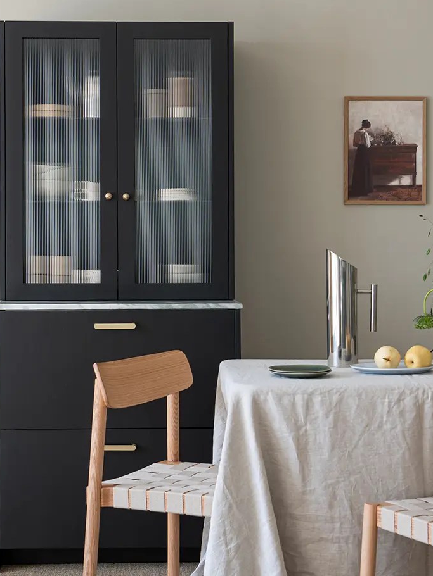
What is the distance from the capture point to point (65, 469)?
2.75m

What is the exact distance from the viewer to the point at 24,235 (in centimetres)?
283

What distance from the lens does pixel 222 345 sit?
9.03 ft

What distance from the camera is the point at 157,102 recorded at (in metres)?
2.86

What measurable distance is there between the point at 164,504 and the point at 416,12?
2220mm

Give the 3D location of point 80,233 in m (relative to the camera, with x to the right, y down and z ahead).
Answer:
(-0.47, -0.19, 2.84)

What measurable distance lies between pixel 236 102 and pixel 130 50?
54 cm

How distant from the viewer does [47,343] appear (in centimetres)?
273

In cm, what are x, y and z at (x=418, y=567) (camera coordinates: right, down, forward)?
(50, 69, 201)

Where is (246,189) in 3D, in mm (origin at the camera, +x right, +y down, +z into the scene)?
(116, -384, 3216)

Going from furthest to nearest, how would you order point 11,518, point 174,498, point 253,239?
1. point 253,239
2. point 11,518
3. point 174,498

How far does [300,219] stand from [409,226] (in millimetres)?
432

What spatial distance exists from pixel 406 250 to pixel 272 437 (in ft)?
4.95

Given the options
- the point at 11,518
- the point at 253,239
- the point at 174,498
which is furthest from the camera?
the point at 253,239

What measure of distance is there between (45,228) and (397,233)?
4.46ft

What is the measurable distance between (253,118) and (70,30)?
0.78m

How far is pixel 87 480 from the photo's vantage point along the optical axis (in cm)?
274

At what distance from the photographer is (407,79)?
3219mm

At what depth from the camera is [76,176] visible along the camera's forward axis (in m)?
2.85

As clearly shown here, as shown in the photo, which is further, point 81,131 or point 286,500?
point 81,131

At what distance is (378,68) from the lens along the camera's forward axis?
3.22m

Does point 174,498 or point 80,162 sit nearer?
point 174,498
